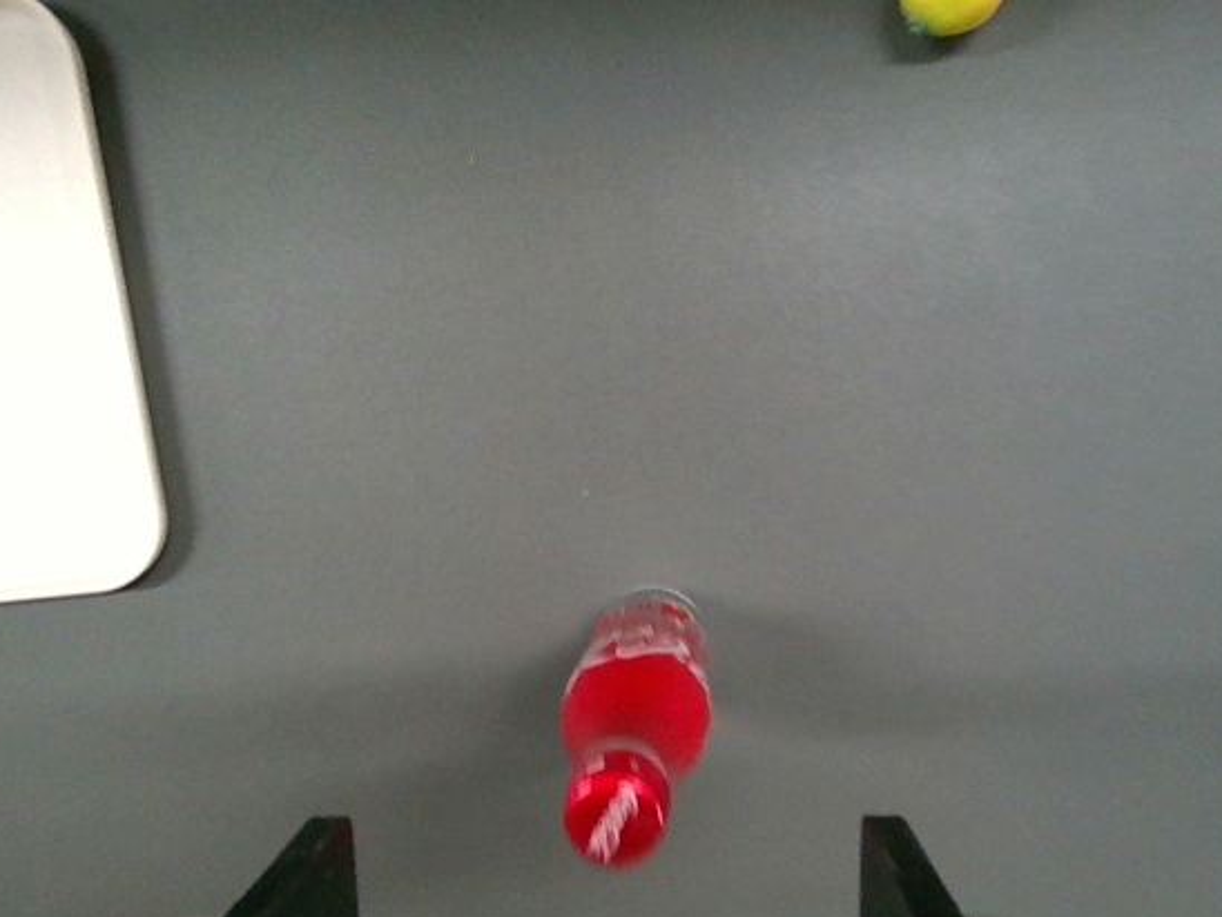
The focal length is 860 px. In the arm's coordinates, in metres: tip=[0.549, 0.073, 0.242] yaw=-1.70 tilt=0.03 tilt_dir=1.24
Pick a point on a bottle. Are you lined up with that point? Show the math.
Bottle: at (636, 719)
Spot straight below the gripper: (641, 630)
Gap right in the image ≈ 0.001 m
Gap up in the image ≈ -0.015 m
Image right, in the arm's axes = (cos(yaw), sin(yaw)) = (cos(-1.70), sin(-1.70)) = (-0.129, -0.992)
Image up, in the arm's axes = (-sin(yaw), cos(yaw)) = (0.992, -0.129)
Move = gap right × image right + gap up × image up = 0.001 × (-0.129, -0.992) + (-0.015) × (0.992, -0.129) = (-0.015, 0.001) m
New position = tip + move = (0.549, 0.073) + (-0.015, 0.001) = (0.534, 0.074) m
Length of the move = √((-0.015)² + 0.001²) = 0.015 m
Lined up (within 0.02 m)? 0.015 < 0.02, so yes
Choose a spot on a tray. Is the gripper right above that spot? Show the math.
Tray: at (32, 338)
Spot straight below the gripper: (641, 630)
Gap right in the image ≈ -0.280 m
Gap up in the image ≈ 0.122 m
Image right, in the arm's axes = (cos(yaw), sin(yaw)) = (cos(-1.70), sin(-1.70)) = (-0.129, -0.992)
Image up, in the arm's axes = (-sin(yaw), cos(yaw)) = (0.992, -0.129)
Move = gap right × image right + gap up × image up = -0.280 × (-0.129, -0.992) + 0.122 × (0.992, -0.129) = (0.157, 0.262) m
New position = tip + move = (0.549, 0.073) + (0.157, 0.262) = (0.706, 0.335) m
Length of the move = √(0.157² + 0.262²) = 0.305 m
Lined up (within 0.02 m)? 0.305 ≥ 0.02, so no
